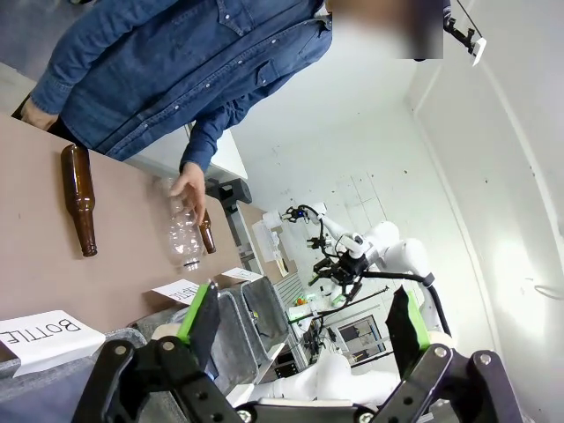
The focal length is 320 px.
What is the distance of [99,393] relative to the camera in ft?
0.233

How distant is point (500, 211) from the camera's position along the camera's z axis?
2.438m

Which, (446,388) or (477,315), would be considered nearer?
(446,388)

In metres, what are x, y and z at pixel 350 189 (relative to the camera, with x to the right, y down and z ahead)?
(0.690, -0.423, 3.480)

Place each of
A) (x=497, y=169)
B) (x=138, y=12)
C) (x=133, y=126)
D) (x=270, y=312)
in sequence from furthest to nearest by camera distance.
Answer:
1. (x=497, y=169)
2. (x=270, y=312)
3. (x=133, y=126)
4. (x=138, y=12)

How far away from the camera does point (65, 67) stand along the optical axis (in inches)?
15.40

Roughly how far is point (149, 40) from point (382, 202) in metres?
3.235

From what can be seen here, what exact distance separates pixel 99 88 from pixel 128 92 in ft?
0.199

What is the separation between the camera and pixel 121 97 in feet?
1.720

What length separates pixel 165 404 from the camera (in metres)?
0.390

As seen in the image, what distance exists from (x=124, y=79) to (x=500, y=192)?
2853 millimetres

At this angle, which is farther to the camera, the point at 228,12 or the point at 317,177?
the point at 317,177

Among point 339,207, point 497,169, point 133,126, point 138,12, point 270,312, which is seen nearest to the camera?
point 138,12

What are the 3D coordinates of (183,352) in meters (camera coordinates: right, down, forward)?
(-0.034, 0.040, 0.094)

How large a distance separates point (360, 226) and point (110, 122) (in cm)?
309.8

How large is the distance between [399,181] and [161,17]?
3.331m

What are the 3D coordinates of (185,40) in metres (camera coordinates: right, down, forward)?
(-0.180, -0.326, 0.470)

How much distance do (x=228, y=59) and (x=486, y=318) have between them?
375.7cm

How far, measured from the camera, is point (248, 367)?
2.410ft

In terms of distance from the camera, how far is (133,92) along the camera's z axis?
0.523 meters

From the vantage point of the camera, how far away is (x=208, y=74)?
0.544 meters

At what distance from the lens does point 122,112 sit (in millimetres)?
557

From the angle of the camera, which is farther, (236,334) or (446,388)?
(236,334)
